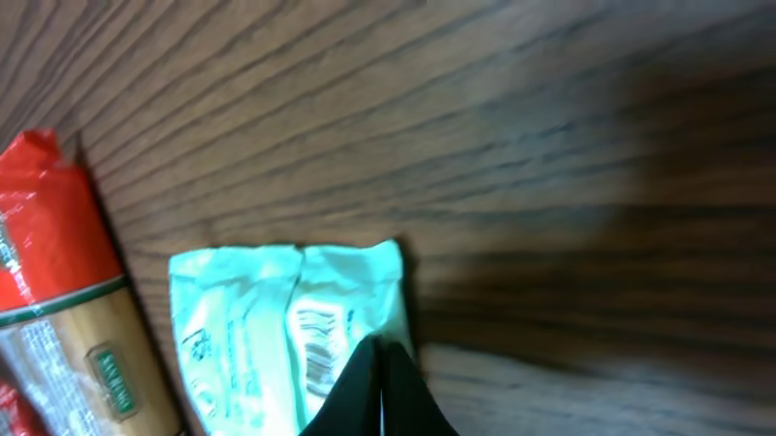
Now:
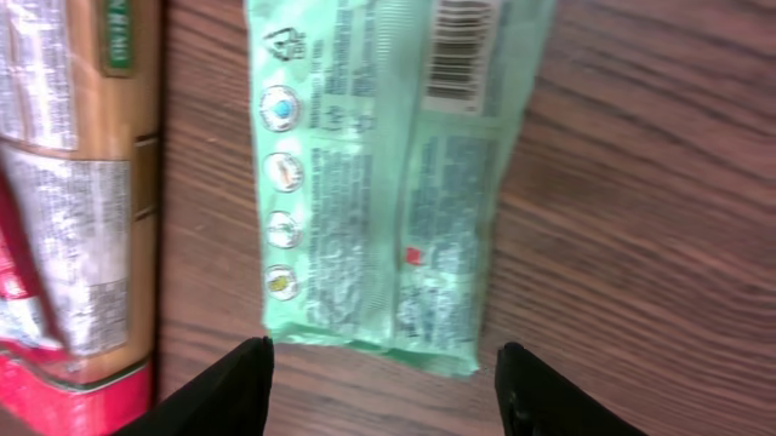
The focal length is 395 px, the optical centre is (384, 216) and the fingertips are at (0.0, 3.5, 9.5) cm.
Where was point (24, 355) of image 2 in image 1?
out of view
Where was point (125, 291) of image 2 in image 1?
out of view
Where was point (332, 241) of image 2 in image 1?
out of view
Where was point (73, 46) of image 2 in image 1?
[94, 413]
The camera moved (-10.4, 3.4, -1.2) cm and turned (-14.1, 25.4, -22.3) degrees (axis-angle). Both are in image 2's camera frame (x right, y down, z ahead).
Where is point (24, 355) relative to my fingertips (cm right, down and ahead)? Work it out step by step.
Match in image 1: out of view, so can't triangulate
Depth ≈ 15.3 cm
Right of the camera ≈ -14.1 cm
Down from the camera ≈ 5.5 cm
Offset = (right, down, depth) - fingertips = (-14.1, 5.5, 15.3) - (0.0, 3.5, 9.5) = (-14.1, 2.0, 5.8) cm
Between the fingers? no
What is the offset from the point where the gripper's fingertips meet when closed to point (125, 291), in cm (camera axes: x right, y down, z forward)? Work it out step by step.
Match in image 1: out of view, so can't triangulate
Depth ≈ 14.9 cm
Right of the camera = (x - centre x) × depth / focal length = (125 - 384) × 14.9 / 395 = -9.8 cm
Down from the camera = (y - centre y) × depth / focal length = (291 - 216) × 14.9 / 395 = 2.8 cm
Offset = (right, down, depth) - fingertips = (-9.8, 2.8, 14.9) - (0.0, 3.5, 9.5) = (-9.8, -0.7, 5.4) cm
Between the fingers? no
